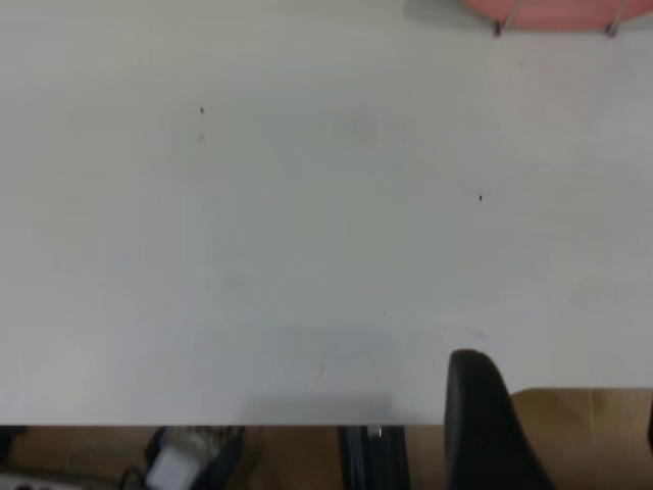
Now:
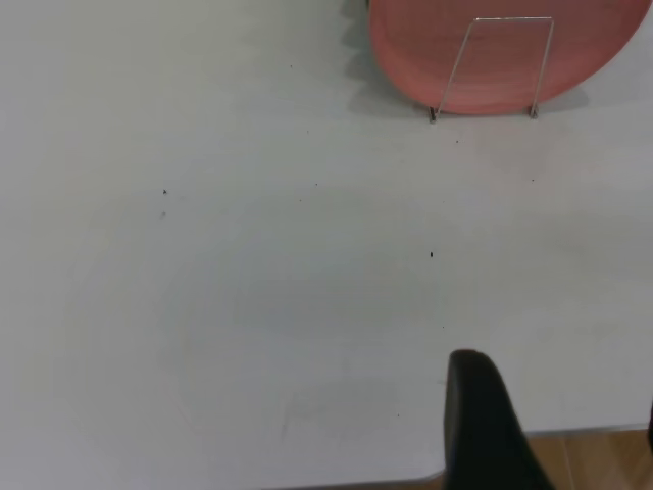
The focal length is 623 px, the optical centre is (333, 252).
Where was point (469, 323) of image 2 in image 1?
[513, 271]
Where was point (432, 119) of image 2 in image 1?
[496, 34]
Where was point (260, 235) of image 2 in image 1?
[303, 163]
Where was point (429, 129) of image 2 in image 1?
[492, 44]
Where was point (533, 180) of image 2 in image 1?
[601, 113]
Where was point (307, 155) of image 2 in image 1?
[356, 71]
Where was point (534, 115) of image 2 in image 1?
[612, 35]
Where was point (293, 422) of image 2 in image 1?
[330, 359]
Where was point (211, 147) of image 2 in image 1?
[252, 56]
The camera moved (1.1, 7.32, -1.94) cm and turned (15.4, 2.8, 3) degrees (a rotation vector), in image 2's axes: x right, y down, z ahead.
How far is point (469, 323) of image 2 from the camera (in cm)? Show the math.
In image 1: (513, 271)
Lens distortion: small
Corrected for the turn = (513, 271) rotated by (-15.4, -2.8, -3) degrees = (493, 434)
Disparity in y = 434 − 323 = 111 px
Pixels from centre = 434 − 252 = 182 px
Depth = (focal length × move down − pixels from centre × move ahead) / disparity = (623 × 7.32 − 182 × (-1.94)) / 111 = (4560.36 − (-353.08)) / 111 = 4913.44 / 111 = 44.3 cm
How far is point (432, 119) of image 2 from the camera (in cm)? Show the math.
In image 1: (496, 34)
Lens distortion: small
Corrected for the turn = (496, 34) rotated by (-15.4, -2.8, -3) degrees = (449, 204)
Disparity in y = 204 − 119 = 85 px
Pixels from centre = 204 − 252 = -48 px
Depth = (focal length × move down − pixels from centre × move ahead) / disparity = (623 × 7.32 − (-48) × (-1.94)) / 85 = (4560.36 − 93.12) / 85 = 4467.24 / 85 = 52.6 cm
